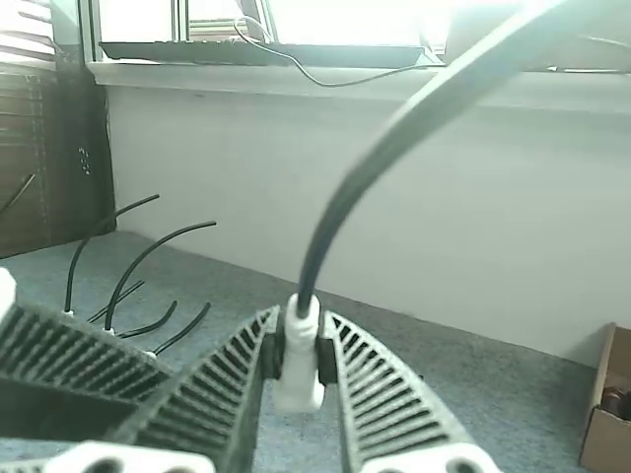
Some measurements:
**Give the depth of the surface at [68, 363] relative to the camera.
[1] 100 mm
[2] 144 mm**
[1] 100 mm

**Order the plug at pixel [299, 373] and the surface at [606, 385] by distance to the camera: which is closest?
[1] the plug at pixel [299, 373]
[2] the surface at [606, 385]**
[1] the plug at pixel [299, 373]

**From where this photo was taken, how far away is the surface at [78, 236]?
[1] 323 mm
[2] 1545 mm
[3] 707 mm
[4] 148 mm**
[3] 707 mm

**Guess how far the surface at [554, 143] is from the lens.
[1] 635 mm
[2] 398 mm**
[2] 398 mm

